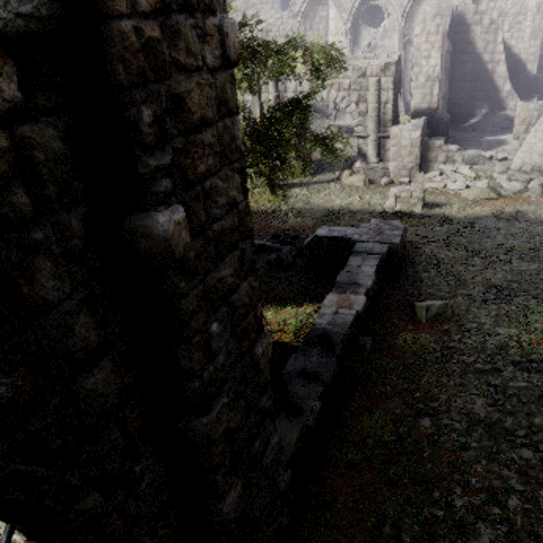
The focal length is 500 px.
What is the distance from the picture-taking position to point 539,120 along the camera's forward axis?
74.0ft

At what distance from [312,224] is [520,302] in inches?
339

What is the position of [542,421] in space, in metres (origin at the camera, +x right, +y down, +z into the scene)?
(4.74, 2.63, 8.26)

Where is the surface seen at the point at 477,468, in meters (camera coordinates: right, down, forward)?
(3.25, 3.11, 7.45)

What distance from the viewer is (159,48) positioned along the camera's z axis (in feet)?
10.1

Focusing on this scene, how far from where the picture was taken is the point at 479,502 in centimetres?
685

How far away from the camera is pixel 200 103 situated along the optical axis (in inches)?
139

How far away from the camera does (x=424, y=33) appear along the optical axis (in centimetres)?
2415

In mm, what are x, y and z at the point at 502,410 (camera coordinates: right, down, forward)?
(4196, 2522, 8624)

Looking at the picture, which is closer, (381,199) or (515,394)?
(515,394)

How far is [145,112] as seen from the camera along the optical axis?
3.00 m

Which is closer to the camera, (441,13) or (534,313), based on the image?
(534,313)

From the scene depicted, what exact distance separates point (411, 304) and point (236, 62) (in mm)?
9463

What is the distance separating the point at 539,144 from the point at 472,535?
19.1 meters

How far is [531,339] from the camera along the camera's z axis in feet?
34.4

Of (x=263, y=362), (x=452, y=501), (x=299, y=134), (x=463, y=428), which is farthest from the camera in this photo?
(x=299, y=134)

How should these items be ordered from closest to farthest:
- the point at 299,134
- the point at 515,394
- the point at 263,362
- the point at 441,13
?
the point at 263,362 → the point at 515,394 → the point at 299,134 → the point at 441,13

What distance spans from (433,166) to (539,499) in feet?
57.8

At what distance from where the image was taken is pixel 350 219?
19.0 m

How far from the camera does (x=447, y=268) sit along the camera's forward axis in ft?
45.8

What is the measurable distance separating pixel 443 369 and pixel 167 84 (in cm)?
845

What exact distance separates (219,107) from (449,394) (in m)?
7.45

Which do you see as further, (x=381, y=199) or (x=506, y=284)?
(x=381, y=199)
